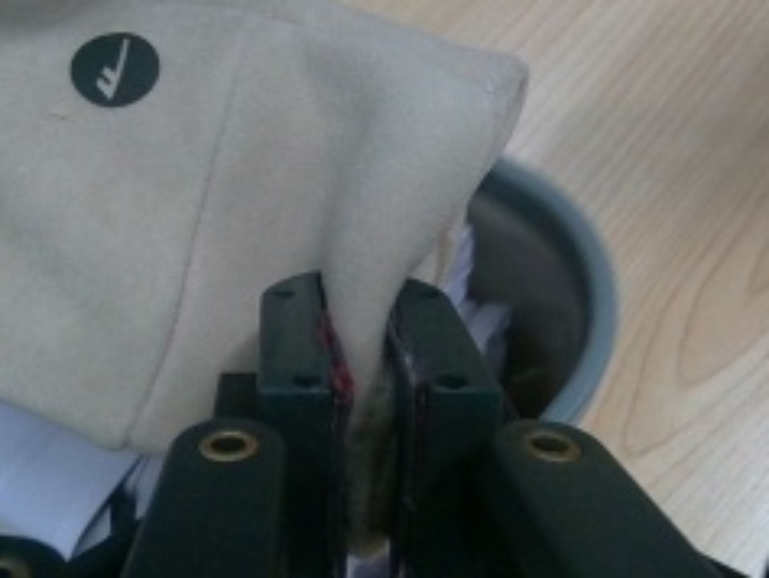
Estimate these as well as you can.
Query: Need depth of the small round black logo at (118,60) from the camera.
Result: 13.0 centimeters
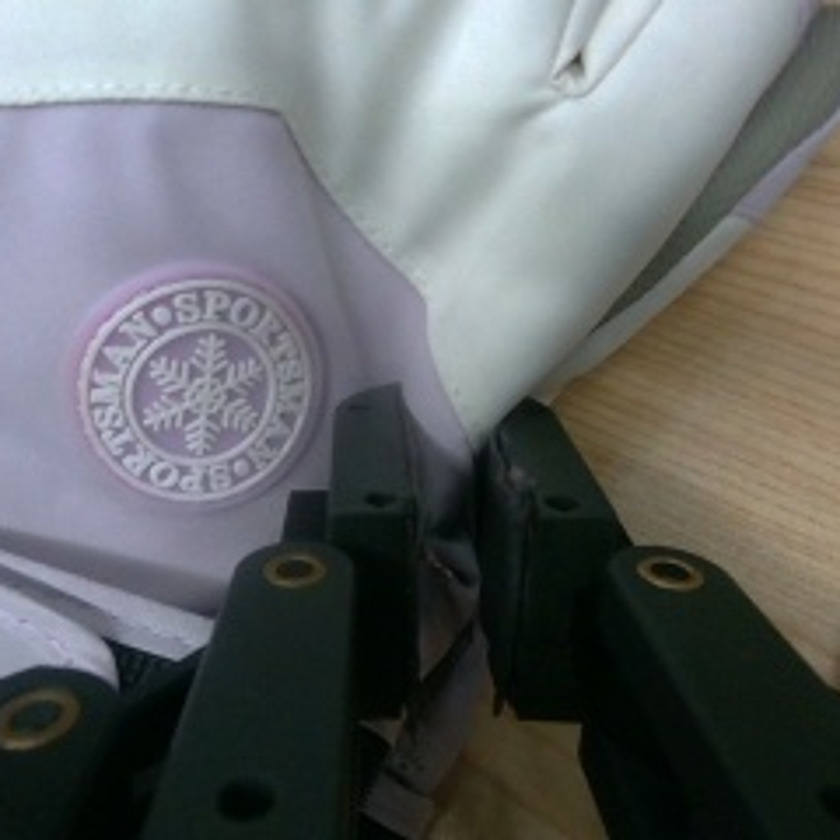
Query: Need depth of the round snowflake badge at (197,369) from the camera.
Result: 8.7 centimeters
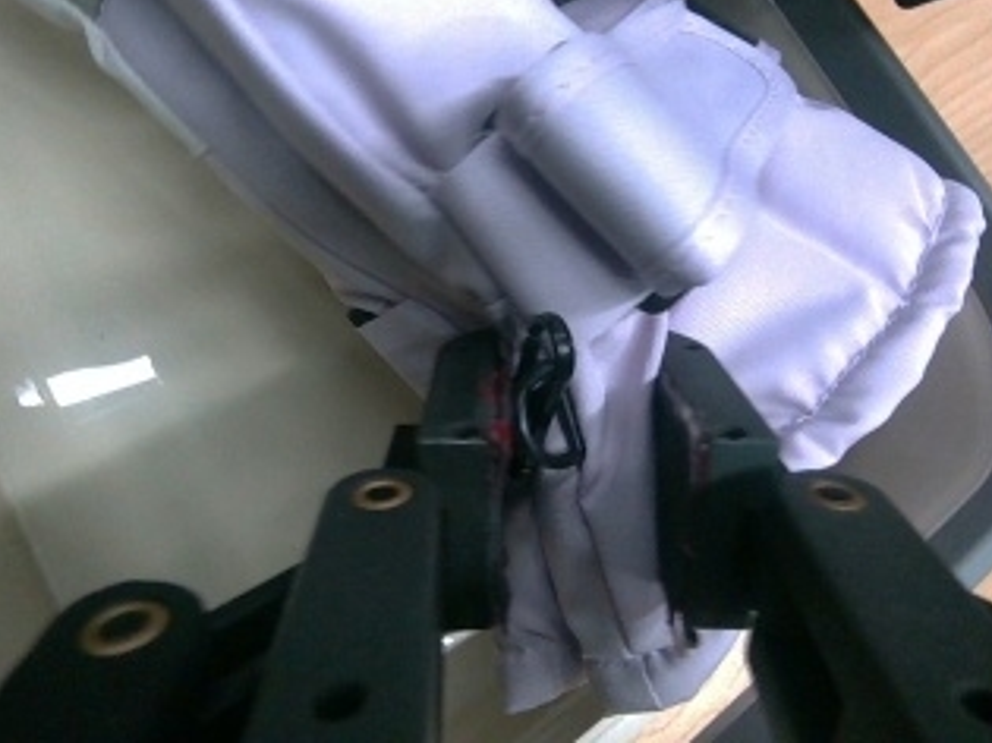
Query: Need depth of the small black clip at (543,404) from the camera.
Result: 8.6 centimeters
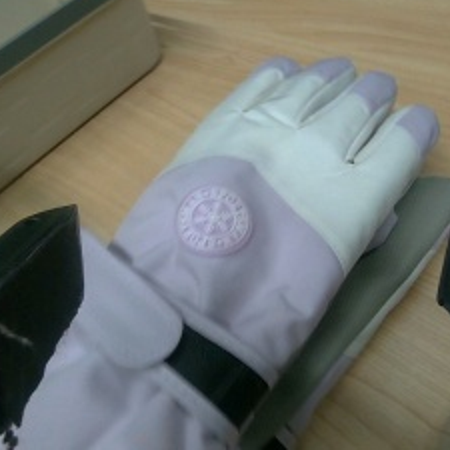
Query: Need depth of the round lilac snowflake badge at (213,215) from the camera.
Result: 16.3 centimeters
